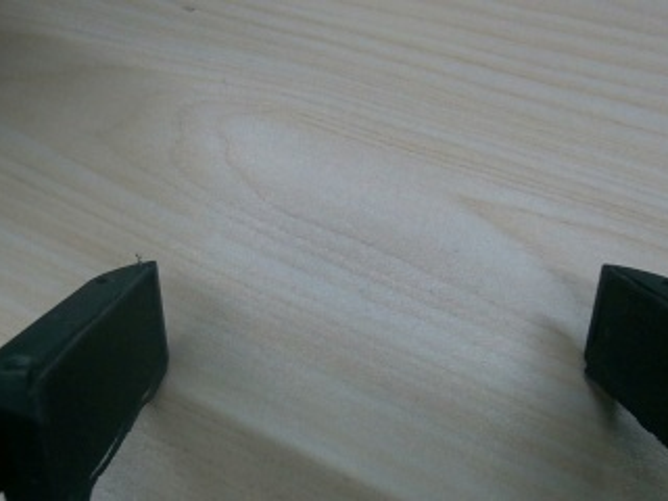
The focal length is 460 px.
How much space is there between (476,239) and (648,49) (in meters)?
0.094

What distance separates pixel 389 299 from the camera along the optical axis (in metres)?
0.106

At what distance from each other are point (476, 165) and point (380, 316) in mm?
51

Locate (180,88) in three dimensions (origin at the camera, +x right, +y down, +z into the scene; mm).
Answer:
(-47, -49, 138)

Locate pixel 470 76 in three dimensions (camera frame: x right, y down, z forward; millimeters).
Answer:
(42, -53, 139)

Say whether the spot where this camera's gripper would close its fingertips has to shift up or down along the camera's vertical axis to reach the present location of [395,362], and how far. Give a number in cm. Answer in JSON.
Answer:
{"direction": "down", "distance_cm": 1.8}

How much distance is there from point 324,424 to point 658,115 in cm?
12.8

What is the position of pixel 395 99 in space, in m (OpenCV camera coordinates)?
(0.018, -0.045, 0.135)

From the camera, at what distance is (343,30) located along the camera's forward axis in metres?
0.149

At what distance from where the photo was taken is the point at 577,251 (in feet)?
0.366

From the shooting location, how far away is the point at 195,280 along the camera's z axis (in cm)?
10.9

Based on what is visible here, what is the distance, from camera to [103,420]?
0.066 m

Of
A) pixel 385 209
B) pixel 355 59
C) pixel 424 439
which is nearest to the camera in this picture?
pixel 424 439

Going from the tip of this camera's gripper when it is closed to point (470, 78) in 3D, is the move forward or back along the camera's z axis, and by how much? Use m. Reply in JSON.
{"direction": "forward", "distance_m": 0.026}

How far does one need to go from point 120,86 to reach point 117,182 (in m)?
0.037

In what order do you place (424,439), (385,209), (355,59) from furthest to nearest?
(355,59), (385,209), (424,439)

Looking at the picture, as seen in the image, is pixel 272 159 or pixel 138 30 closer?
pixel 272 159

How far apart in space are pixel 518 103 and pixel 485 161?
0.99 inches

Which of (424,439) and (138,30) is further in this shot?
(138,30)

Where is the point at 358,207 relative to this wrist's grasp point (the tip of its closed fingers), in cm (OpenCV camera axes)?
(-0.2, -1.8, 0.5)

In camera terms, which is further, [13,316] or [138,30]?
[138,30]

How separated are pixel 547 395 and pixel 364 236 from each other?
54 millimetres

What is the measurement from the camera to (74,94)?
0.449 ft

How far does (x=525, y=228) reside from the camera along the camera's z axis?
115 mm

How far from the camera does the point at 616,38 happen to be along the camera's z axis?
14.6cm

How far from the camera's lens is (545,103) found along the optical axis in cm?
13.3

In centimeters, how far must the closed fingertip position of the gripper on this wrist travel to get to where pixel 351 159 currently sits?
3.4
